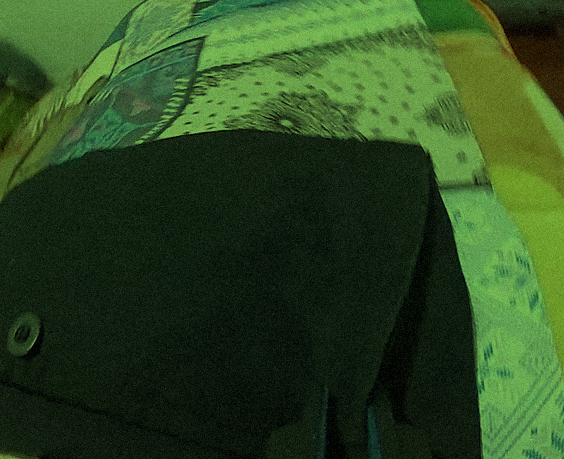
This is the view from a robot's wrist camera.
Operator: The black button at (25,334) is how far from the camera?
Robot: 155 mm
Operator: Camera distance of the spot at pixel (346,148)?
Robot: 190 mm
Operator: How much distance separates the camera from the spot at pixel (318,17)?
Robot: 382 mm
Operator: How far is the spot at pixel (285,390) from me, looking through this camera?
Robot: 122 mm
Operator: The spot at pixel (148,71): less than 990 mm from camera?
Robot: Yes
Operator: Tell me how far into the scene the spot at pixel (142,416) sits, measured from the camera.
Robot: 126 mm
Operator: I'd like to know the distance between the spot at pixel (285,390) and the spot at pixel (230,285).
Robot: 47 mm
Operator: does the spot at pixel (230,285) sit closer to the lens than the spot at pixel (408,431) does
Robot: No
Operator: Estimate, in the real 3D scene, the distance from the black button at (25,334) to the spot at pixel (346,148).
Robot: 181 mm
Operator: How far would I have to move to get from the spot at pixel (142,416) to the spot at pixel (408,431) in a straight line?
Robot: 96 mm
